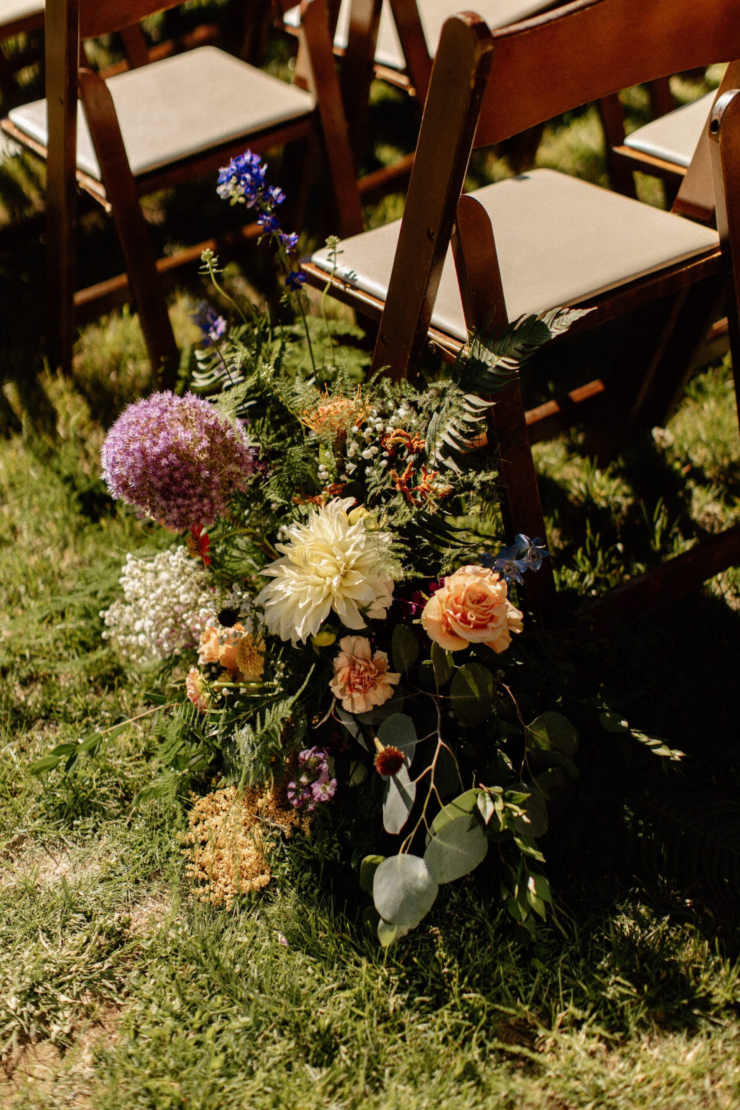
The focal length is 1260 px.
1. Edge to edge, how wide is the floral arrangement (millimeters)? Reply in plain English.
I'd say 366 millimeters.
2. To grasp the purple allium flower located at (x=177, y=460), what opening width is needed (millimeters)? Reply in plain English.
I'd put it at 120 millimeters.
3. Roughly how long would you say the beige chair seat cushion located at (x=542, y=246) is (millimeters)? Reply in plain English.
It comes to about 383 millimeters.
